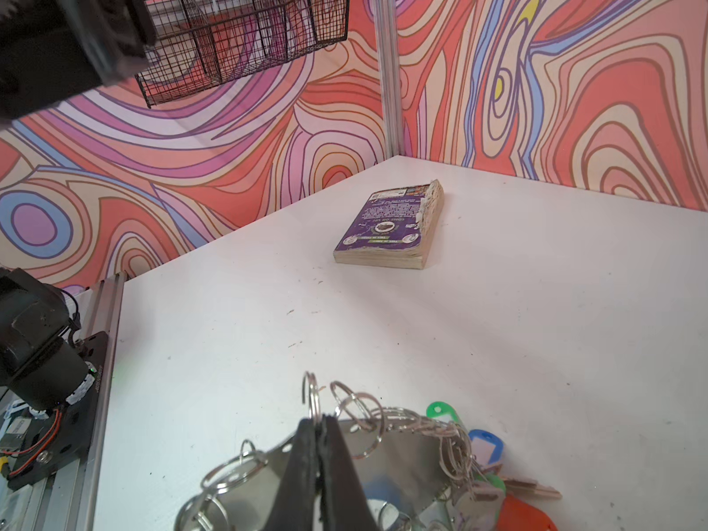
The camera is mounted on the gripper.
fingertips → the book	360 millimetres
